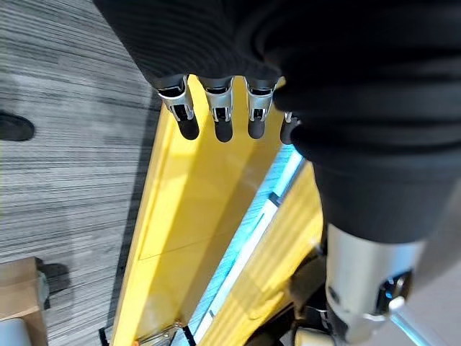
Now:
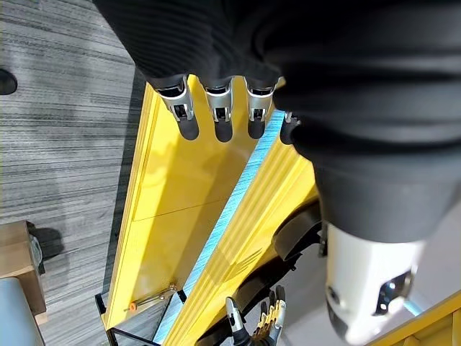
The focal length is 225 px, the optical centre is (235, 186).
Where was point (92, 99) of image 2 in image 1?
[106, 141]
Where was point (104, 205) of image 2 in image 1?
[112, 240]
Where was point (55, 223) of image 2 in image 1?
[63, 259]
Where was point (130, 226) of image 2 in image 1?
[137, 264]
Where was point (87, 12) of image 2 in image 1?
[104, 65]
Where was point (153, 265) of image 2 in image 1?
[158, 301]
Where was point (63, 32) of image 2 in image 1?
[80, 83]
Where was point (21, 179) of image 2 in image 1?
[33, 218]
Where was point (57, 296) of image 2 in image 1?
[60, 331]
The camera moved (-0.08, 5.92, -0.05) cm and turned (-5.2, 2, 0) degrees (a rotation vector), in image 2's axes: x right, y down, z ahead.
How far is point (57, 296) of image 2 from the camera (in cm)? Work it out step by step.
Match in image 1: (60, 331)
Lens distortion: small
With the camera's turn undone = (60, 331) rotated by (5.2, -2, 0) degrees = (57, 307)
Shift in y = 307 - 296 = 11 px
Pixels from centre = 307 - 186 = 121 px
Depth = (focal length * move down - pixels from centre * move ahead) / shift = (225 * 5.92 - 121 * (-0.05)) / 11 = (1332 - (-6.05)) / 11 = 1338.05 / 11 = 121.6 cm
